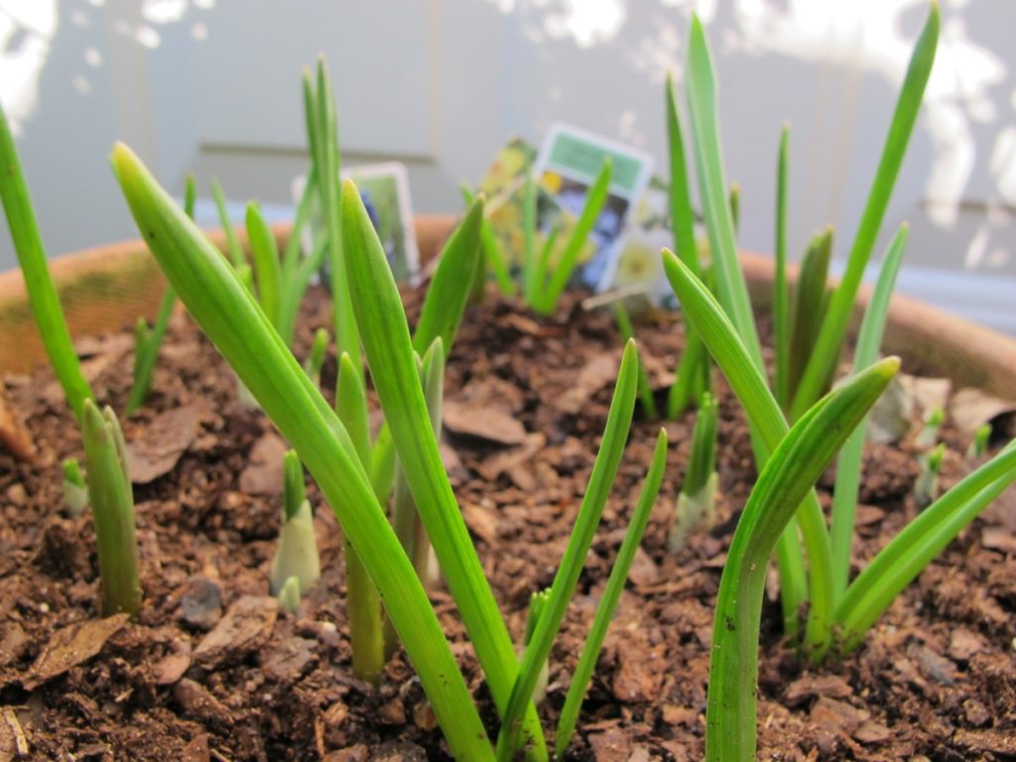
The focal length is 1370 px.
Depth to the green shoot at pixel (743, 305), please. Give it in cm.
41.5
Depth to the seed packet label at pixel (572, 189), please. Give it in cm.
62.6
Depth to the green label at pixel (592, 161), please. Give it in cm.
62.6
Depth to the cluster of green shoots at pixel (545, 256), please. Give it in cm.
58.6
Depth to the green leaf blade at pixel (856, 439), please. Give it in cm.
41.6
